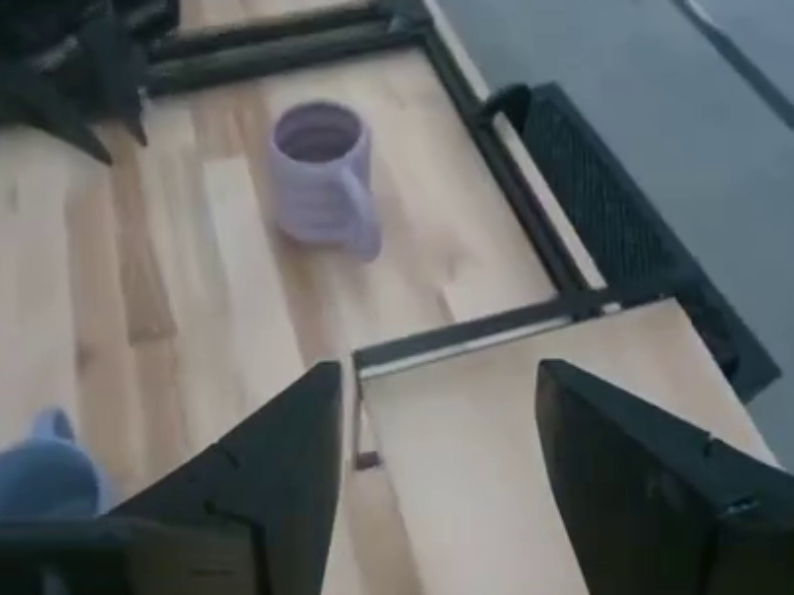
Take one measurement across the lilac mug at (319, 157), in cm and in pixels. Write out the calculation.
True size ≈ 12.1 cm
Edge pixels: (313, 101), (329, 244)
Apparent size = √((329 - 313)² + (244 - 101)²) = 144 px
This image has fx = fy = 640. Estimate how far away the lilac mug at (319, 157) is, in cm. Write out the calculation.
Depth = focal length × true size / apparent size = 640 × 12.1 / 144 = 53.8 cm
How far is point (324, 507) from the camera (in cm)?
8.7
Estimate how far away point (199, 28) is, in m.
0.730
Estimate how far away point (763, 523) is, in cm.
5.5
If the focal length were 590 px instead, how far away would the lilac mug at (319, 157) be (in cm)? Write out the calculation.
Depth = focal length × true size / apparent size = 590 × 12.1 / 144 = 49.6 cm
